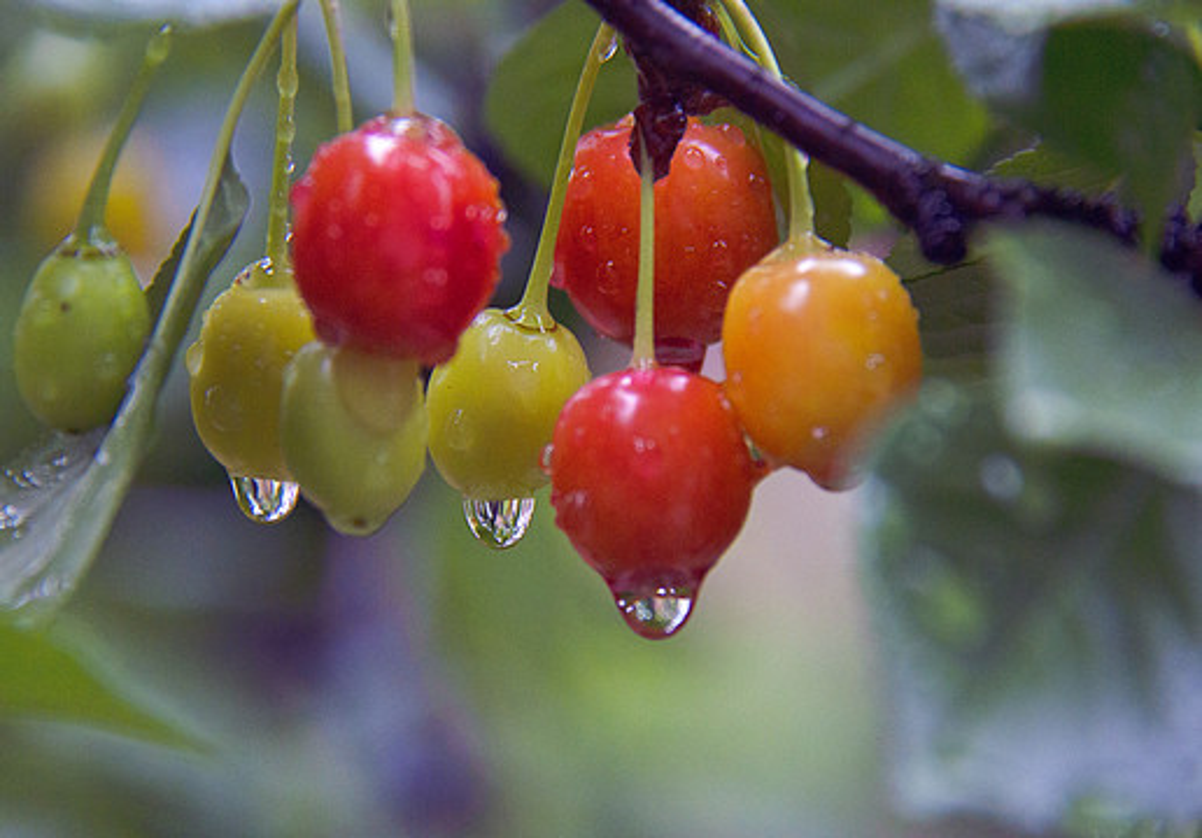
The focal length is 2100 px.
Prompt: Would you mind estimating how wide the cherry located at 651,487 is?
[1] 15 mm
[2] 118 mm
[3] 29 mm
[4] 59 mm
Response: [1] 15 mm

Prompt: Please determine how far apart the cherry located at 651,487 and the cherry stem located at 560,189 are.
[1] 50 mm
[2] 77 mm
[3] 33 mm
Response: [3] 33 mm

Prompt: Check the length of the green unripe cherry located at 245,371.
[1] 69 mm
[2] 16 mm
[3] 34 mm
Response: [2] 16 mm

